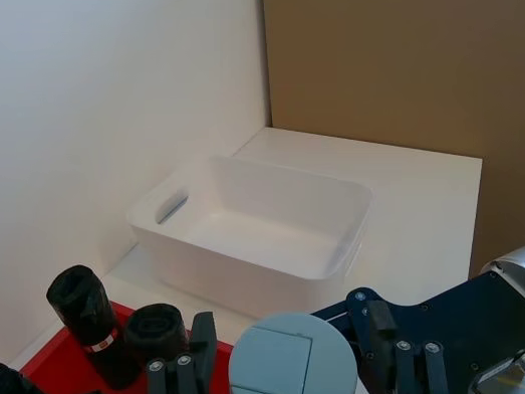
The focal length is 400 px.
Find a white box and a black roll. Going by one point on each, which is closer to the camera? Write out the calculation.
White box: pixel (258, 238), depth ≈ 64.3 cm
Black roll: pixel (77, 297), depth ≈ 35.4 cm
Compare the depths: 35.4 < 64.3
Closer to the camera: black roll
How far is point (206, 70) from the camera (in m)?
0.737
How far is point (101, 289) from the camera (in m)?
0.379
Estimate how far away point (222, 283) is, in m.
0.494
